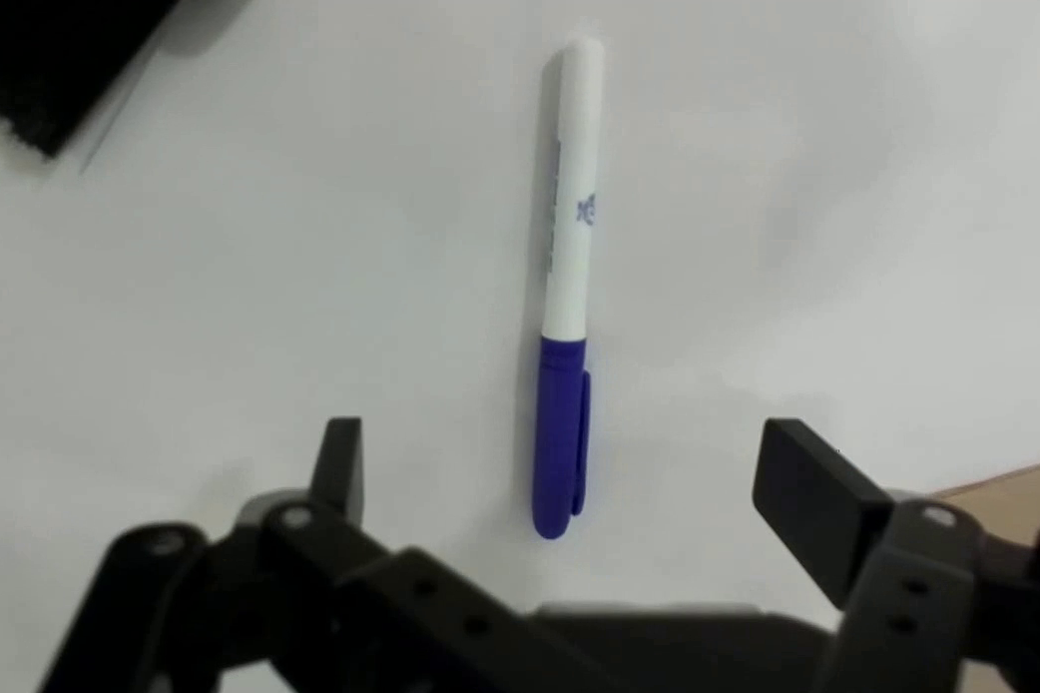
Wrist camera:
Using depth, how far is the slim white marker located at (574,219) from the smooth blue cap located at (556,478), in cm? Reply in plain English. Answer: The 3D distance between the slim white marker located at (574,219) and the smooth blue cap located at (556,478) comes to 7.7 centimetres.
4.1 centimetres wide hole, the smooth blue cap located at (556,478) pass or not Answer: yes
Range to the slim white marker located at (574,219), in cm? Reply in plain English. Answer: From where the picture was taken, the slim white marker located at (574,219) is about 19.6 centimetres away.
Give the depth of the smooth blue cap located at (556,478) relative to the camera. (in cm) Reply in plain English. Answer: The estimated depth of the smooth blue cap located at (556,478) from the camera is 21.9 centimetres.
